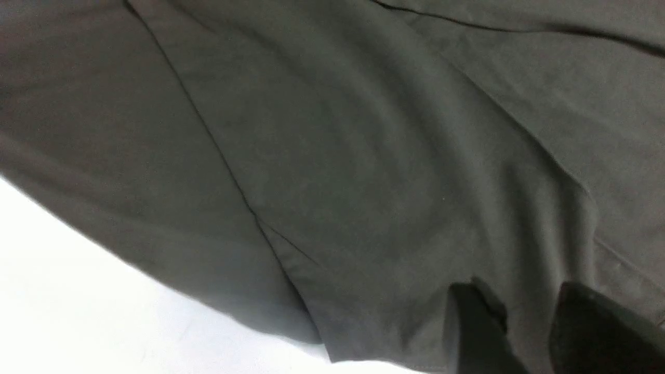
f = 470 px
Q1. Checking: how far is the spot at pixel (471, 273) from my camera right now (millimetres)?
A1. 307 millimetres

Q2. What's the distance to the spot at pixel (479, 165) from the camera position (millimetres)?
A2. 318 millimetres

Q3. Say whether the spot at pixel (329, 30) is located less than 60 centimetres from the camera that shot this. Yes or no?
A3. yes

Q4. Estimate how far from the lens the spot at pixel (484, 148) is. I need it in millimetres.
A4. 320 millimetres

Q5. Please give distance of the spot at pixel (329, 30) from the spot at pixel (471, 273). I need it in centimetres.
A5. 19.5 centimetres

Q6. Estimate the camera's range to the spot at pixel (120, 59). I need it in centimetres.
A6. 33.9 centimetres

